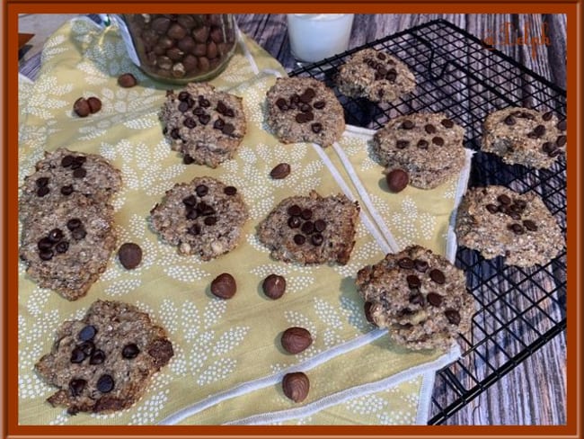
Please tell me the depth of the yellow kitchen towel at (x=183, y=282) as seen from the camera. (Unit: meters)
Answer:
That's 0.470 meters.
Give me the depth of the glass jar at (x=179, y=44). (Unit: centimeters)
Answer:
Looks like 53.9 centimeters.
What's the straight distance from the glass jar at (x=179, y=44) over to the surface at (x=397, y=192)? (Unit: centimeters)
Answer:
It comes to 21.5 centimeters.
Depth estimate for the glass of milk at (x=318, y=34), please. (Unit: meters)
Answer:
Depth: 0.634 meters.
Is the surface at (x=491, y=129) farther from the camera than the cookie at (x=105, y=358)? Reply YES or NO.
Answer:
YES
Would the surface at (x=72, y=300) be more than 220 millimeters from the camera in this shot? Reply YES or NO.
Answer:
YES
